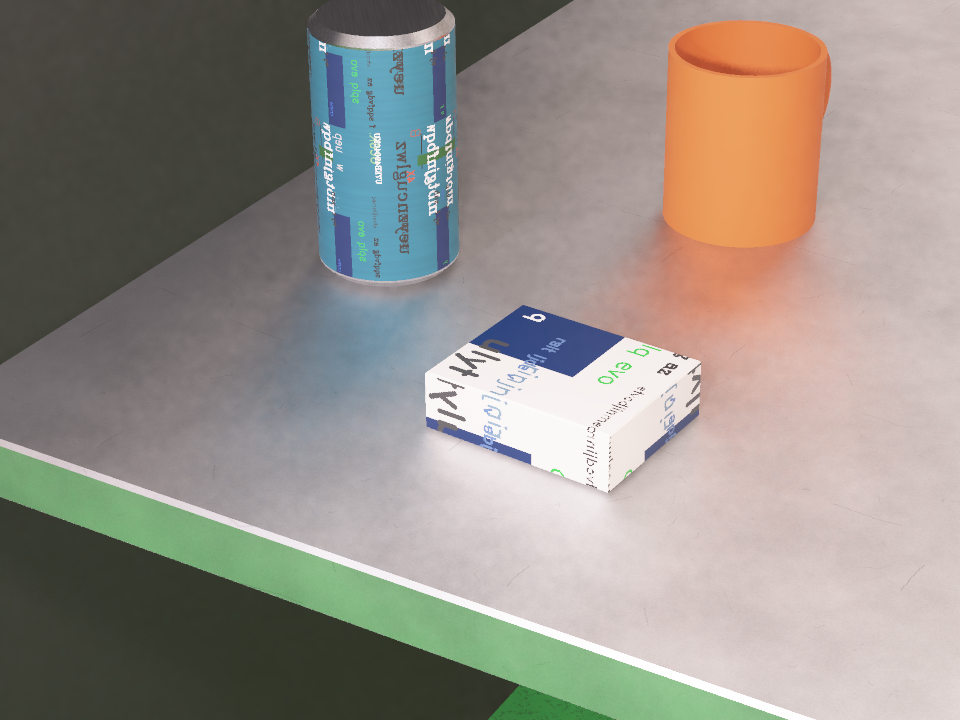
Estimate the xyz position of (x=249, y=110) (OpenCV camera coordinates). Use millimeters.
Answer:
(-139, -151, 1267)

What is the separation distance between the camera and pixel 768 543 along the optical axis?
784 mm

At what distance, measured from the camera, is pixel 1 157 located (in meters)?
1.084

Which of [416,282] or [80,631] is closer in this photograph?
[416,282]

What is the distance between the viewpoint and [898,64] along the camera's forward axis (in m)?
1.197

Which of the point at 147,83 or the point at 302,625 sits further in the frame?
the point at 302,625

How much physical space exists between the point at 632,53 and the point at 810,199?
0.805 ft

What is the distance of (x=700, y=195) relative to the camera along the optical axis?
3.256ft

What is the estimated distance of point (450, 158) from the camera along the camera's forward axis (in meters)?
0.952

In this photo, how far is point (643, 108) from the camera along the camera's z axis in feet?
3.759

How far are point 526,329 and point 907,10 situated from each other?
506mm

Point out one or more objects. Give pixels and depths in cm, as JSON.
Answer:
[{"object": "box", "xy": [563, 396], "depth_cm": 82.7}]

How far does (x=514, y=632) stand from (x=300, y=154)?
635mm

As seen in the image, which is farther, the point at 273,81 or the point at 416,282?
the point at 273,81

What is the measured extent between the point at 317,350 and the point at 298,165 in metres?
0.432

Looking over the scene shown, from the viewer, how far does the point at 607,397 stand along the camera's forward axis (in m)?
0.826

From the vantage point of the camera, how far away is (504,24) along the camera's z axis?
1.518 metres

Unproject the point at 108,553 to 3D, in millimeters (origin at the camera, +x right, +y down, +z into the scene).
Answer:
(-222, 116, 1253)
